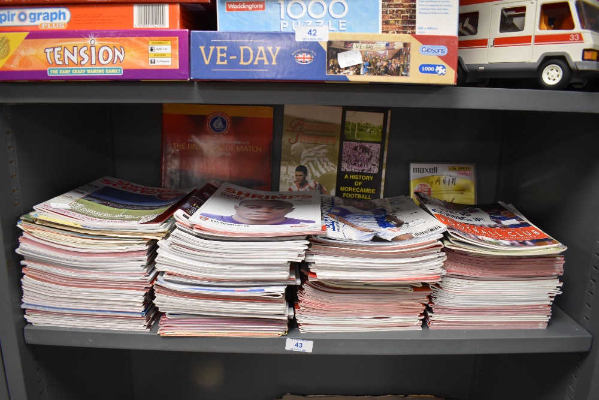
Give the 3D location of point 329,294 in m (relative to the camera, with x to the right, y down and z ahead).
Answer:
(0.06, 0.20, 0.84)

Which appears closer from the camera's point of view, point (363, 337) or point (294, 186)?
point (363, 337)

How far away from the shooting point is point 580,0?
75 cm

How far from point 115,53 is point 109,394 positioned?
1.00 meters

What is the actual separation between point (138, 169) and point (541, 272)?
1.07 m

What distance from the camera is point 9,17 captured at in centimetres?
72

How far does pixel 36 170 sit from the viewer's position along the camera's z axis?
891mm

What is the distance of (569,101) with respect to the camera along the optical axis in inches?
29.8

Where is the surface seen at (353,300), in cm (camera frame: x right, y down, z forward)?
(11, 21, 84)

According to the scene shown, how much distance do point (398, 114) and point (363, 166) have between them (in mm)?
176

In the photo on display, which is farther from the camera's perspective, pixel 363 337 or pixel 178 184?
pixel 178 184

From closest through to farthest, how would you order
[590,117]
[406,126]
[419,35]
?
[419,35]
[590,117]
[406,126]

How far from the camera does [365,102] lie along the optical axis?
745 millimetres

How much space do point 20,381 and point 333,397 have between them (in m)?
0.87

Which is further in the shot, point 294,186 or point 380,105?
point 294,186

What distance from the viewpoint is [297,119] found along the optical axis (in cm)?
113

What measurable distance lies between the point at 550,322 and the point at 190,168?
0.99 m

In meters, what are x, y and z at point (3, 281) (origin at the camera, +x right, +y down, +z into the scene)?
(-0.60, 0.17, 0.82)

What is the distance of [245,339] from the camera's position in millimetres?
837

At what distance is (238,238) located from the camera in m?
0.80

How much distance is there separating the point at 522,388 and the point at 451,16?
0.94 m

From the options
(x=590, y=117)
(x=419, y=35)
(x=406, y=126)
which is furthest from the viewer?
(x=406, y=126)

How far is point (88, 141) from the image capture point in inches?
42.3
